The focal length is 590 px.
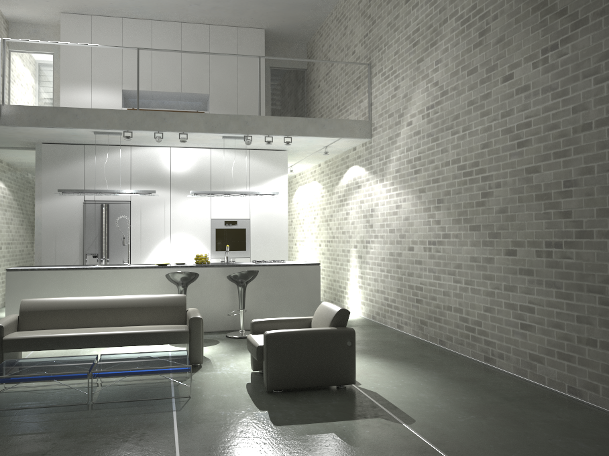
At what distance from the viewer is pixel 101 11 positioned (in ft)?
39.5

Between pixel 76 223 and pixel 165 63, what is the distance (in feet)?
14.1

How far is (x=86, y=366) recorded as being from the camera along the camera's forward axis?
205 inches

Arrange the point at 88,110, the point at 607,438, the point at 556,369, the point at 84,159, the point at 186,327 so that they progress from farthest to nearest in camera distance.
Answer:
the point at 84,159, the point at 88,110, the point at 186,327, the point at 556,369, the point at 607,438

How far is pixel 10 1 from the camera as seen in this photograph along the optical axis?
11507mm

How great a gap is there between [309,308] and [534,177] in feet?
14.6

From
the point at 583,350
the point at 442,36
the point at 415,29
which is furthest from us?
the point at 415,29

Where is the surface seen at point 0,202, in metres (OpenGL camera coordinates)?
(-5.30, 0.44, -10.42)

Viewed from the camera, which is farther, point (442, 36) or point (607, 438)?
point (442, 36)

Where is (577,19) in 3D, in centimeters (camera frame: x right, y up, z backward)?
(228, 174, -491)

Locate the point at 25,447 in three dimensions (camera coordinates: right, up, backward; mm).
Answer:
(-1836, -1446, -3950)

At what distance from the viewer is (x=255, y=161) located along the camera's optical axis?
10824mm

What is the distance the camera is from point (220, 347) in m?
7.47

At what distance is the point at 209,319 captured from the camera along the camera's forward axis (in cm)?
870

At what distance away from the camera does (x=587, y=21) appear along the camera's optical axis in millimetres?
4798

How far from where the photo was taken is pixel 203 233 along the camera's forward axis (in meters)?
10.6

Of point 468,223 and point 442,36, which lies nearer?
point 468,223

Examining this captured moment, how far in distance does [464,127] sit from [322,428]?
3.98 metres

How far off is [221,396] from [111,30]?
9639mm

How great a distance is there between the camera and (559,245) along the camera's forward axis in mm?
5166

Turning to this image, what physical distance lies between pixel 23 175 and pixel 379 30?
6.61m

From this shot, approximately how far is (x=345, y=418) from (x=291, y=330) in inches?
41.4
